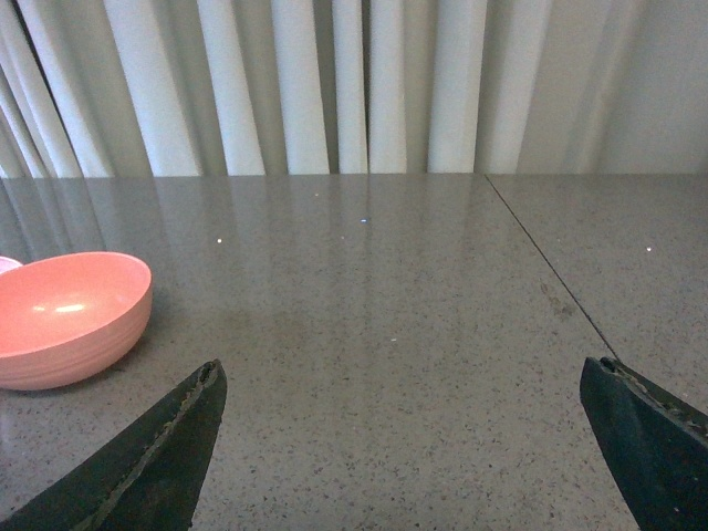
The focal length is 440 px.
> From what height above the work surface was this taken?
~23.1 cm.
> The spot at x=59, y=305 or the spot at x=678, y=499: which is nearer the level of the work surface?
The spot at x=59, y=305.
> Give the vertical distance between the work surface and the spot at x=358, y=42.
~19.1 cm.
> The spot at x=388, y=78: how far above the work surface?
~14.4 cm.
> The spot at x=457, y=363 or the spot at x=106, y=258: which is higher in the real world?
The spot at x=106, y=258.
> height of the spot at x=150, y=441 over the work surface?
~16.9 cm.
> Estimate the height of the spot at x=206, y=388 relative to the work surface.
~16.5 cm.
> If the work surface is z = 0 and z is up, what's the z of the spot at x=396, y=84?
~13.6 cm.
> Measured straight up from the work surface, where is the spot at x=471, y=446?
~0.0 cm.
